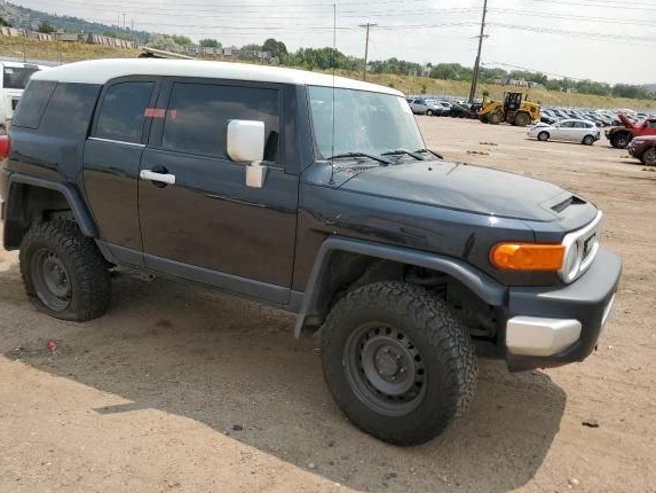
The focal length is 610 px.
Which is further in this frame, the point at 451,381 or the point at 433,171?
the point at 433,171

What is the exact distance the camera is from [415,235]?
3.13 meters

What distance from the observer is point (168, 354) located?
4.34 metres

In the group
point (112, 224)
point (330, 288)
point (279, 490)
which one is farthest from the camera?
point (112, 224)

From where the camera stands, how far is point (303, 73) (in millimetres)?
3827

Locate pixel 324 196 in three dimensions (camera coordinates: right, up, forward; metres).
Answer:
(-0.02, 0.28, 3.39)

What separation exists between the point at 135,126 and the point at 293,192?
1436mm

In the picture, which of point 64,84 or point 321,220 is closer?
point 321,220

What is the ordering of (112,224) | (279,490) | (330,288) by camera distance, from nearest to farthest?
(279,490)
(330,288)
(112,224)

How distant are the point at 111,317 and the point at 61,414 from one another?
1.51 m

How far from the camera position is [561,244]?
9.82 ft

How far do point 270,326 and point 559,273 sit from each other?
256cm

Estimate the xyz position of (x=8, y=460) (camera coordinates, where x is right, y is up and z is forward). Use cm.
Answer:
(-161, -108, 304)

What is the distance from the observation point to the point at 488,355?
11.2ft

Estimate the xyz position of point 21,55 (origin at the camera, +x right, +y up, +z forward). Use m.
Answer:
(-19.86, 12.34, 38.96)

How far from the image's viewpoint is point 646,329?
17.2 feet

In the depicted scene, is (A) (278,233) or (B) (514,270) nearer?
(B) (514,270)

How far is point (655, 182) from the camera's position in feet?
53.4

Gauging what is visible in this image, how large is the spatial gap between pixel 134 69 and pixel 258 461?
9.20 ft

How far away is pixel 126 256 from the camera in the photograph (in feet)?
14.3

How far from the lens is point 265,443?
10.9 feet

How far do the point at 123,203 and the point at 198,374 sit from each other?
130 centimetres

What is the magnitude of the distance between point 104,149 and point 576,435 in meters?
3.57
